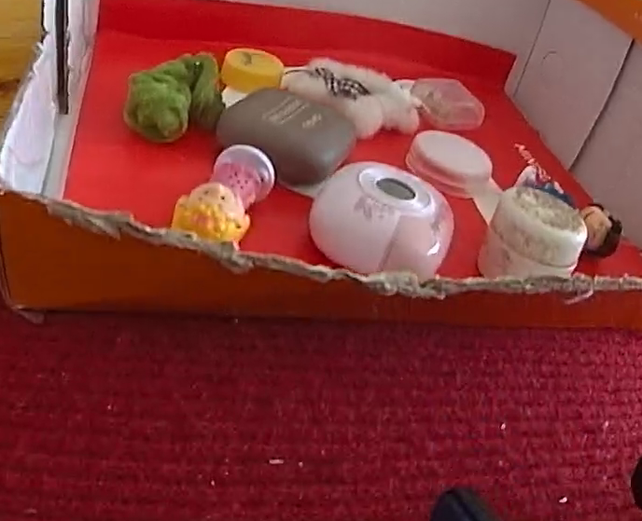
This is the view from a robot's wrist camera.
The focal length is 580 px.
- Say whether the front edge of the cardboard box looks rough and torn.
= Yes, it looks ragged.
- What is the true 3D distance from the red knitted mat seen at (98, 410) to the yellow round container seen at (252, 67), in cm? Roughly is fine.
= 19
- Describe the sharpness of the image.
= Somewhat soft and slightly blurry.
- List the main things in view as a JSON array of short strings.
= ["cardboard box with red interior", "green fuzzy item", "round yellow object", "grey-brown oval case", "fluffy white item", "clear plastic container", "white round lid", "toy figure with yellow hair", "rounded white object with grey oval on top", "worn white cylindrical container", "dark-haired toy figure", "red textured floor covering"]
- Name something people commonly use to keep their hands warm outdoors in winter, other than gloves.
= Mittens.
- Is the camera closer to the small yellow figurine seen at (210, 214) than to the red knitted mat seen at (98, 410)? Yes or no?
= no
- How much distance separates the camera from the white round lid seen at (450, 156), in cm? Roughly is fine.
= 25
